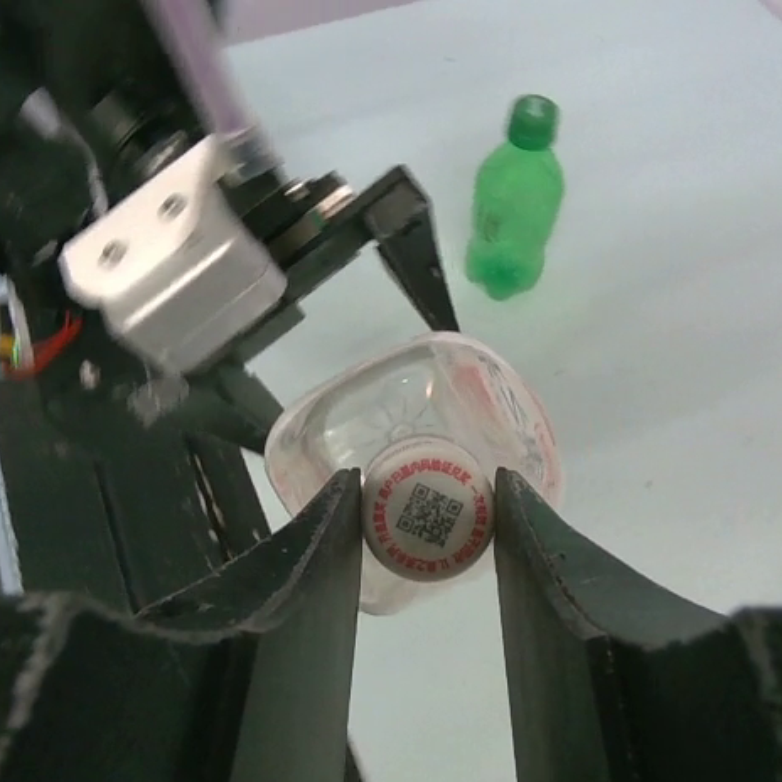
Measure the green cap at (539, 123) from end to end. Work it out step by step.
Real span ~ 3.0 cm
Edges: (509, 118), (557, 126)
Span in pixels = sqrt((557 - 509)**2 + (126 - 118)**2) = 49 px
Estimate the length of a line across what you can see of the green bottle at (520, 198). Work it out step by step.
Real span ~ 5.8 cm
Edges: (475, 186), (558, 208)
Span in pixels = sqrt((558 - 475)**2 + (208 - 186)**2) = 86 px
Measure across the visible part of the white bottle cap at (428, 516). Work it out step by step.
Real span ~ 3.0 cm
Edges: (428, 437), (428, 580)
Span in pixels = 580 - 437 = 143 px
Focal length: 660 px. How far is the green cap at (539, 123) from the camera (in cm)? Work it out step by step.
Distance from the camera = focal length * real span / span in pixels = 660 * 3.0 / 49 = 40.4 cm
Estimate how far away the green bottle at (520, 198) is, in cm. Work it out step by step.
Distance from the camera = focal length * real span / span in pixels = 660 * 5.8 / 86 = 44.5 cm
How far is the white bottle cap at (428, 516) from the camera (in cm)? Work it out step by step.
Distance from the camera = focal length * real span / span in pixels = 660 * 3.0 / 143 = 13.8 cm
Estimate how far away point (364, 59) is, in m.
0.658
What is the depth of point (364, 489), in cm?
13.9
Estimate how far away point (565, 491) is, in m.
0.450
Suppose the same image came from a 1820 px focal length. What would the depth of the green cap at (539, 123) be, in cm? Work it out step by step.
Distance from the camera = focal length * real span / span in pixels = 1820 * 3.0 / 49 = 111.4 cm
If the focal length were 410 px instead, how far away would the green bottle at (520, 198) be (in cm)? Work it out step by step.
Distance from the camera = focal length * real span / span in pixels = 410 * 5.8 / 86 = 27.7 cm
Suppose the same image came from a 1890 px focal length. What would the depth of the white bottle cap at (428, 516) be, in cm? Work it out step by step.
Distance from the camera = focal length * real span / span in pixels = 1890 * 3.0 / 143 = 39.7 cm
